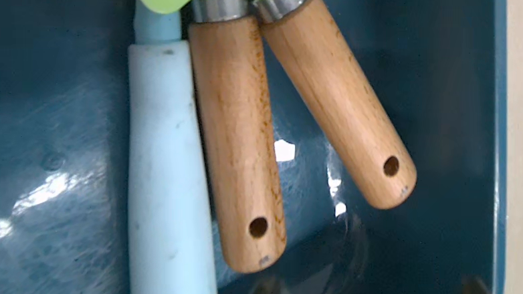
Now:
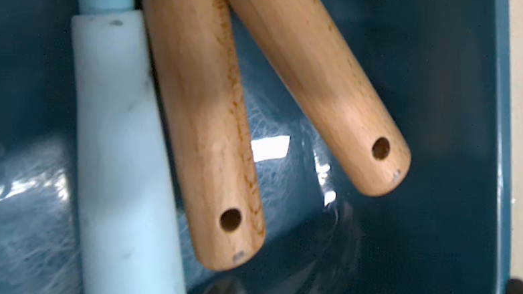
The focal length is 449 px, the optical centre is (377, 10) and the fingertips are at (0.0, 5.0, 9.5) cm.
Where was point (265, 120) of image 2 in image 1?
[285, 138]
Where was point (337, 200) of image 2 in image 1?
[347, 213]
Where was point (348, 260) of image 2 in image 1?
[356, 268]
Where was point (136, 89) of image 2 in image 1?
[182, 109]
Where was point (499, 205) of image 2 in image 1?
[495, 220]
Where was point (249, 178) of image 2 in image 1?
[275, 190]
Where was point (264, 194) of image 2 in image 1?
[283, 206]
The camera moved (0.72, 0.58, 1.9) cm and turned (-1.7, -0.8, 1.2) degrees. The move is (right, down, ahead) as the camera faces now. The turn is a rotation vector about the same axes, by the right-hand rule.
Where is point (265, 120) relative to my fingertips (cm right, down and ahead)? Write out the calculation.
In image 1: (285, 138)
Lens distortion: small
Corrected for the turn = (285, 138) rotated by (1.7, 0.8, -1.2) degrees = (295, 125)
Disparity in x = 295 − 265 = 30 px
Pixels from centre = 295 − 377 = -82 px
Depth = (focal length × move right − pixels from centre × move ahead) ÷ disparity = (449 × 0.72 − (-82) × 1.9) ÷ 30 = (323.28 − (-155.8)) ÷ 30 = 479.08 ÷ 30 = 16.0 cm
Right of the camera ≈ -4.0 cm
Down from the camera ≈ 3.7 cm
From the fingertips = (right, down, depth) − fingertips = (-4.0, 3.7, 16.0) − (0.0, 5.0, 9.5) = (-4.0, -1.3, 6.5) cm
Would the fingertips close on that exact spot? no
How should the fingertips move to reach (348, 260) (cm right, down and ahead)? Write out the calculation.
In image 1: (356, 268)
Lens distortion: small
Corrected for the turn = (356, 268) rotated by (1.7, 0.8, -1.2) degrees = (368, 251)
Disparity in x = 368 − 348 = 20 px
Pixels from centre = 368 − 377 = -9 px
Depth = (focal length × move right − pixels from centre × move ahead) ÷ disparity = (449 × 0.72 − (-9) × 1.9) ÷ 20 = (323.28 − (-17.1)) ÷ 20 = 340.38 ÷ 20 = 17.0 cm
Right of the camera ≈ -1.1 cm
Down from the camera ≈ 8.9 cm
From the fingertips = (right, down, depth) − fingertips = (-1.1, 8.9, 17.0) − (0.0, 5.0, 9.5) = (-1.1, 3.9, 7.5) cm
Would the fingertips close on that exact spot? no
